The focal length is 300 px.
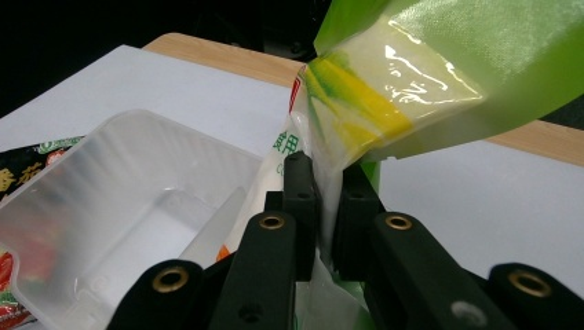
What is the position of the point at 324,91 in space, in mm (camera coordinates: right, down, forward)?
(11, -25, 99)

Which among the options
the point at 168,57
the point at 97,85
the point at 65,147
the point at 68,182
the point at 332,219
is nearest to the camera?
the point at 332,219

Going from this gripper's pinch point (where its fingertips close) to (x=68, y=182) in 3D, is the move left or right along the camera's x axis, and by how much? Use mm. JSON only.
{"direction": "left", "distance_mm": 171}

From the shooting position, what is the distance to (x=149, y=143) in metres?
0.25

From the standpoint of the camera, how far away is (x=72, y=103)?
406 millimetres

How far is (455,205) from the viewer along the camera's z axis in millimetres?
259

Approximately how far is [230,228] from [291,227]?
14.3 centimetres

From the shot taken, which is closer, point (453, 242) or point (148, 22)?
point (453, 242)

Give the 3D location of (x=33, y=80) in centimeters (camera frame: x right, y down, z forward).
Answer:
(-78.8, -26.3, 91.0)

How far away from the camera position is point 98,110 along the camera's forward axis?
39.0cm

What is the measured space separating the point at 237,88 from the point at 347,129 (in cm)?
32.8

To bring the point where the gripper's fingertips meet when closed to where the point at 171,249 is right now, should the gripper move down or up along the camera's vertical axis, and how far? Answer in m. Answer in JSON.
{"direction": "down", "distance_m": 0.064}

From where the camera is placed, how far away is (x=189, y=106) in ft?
1.24

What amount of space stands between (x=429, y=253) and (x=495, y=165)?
0.910ft

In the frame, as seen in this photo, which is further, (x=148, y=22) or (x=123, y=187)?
(x=148, y=22)

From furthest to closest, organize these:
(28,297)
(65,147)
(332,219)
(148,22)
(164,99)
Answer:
1. (148,22)
2. (164,99)
3. (65,147)
4. (28,297)
5. (332,219)

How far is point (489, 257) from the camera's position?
22.9 cm

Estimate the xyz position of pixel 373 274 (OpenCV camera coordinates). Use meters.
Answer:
(0.021, 0.028, 0.076)

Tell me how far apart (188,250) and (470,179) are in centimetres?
25.0

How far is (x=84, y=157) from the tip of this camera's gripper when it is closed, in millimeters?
196

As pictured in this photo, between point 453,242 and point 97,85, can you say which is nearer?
point 453,242

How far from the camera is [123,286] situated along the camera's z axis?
0.781 feet

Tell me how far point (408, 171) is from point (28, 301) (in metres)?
0.31

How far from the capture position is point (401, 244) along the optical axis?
2.53 inches

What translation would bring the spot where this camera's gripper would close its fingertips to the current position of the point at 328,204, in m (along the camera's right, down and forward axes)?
(0.002, 0.003, -0.024)

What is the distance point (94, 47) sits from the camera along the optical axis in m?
1.05

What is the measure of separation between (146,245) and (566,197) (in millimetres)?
366
